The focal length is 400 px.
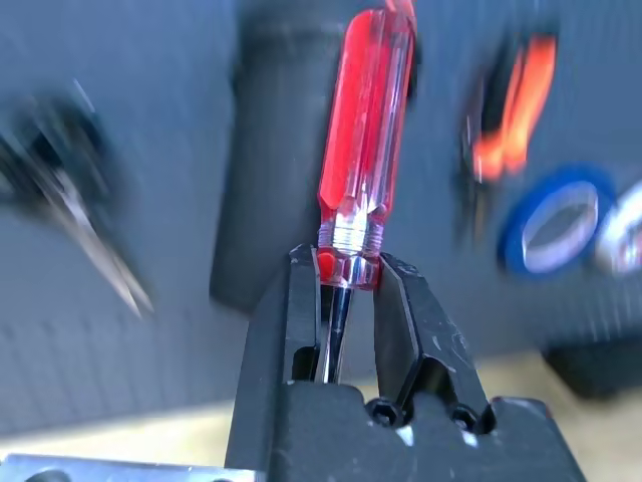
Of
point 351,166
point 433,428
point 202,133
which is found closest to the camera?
point 433,428

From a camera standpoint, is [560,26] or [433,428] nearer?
[433,428]

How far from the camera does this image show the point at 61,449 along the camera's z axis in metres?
0.365

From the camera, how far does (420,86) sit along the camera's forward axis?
0.838ft

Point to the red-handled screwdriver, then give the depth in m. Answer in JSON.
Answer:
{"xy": [363, 130], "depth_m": 0.126}

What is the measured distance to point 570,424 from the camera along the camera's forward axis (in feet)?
1.445

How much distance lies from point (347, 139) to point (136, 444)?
0.392 meters

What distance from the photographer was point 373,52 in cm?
12.6

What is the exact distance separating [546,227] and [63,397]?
1.456 feet

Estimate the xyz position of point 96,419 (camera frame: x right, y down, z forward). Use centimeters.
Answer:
(-19.6, 15.6, 35.5)

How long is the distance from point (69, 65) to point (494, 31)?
243 mm

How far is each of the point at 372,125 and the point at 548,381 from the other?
495 millimetres

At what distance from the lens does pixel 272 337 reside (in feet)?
0.268

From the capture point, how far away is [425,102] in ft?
0.863

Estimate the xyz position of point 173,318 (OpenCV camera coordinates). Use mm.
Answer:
(-112, 58, 310)

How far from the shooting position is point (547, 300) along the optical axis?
44.5 centimetres

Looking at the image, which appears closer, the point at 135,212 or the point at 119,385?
the point at 135,212

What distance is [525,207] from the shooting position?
0.345 m
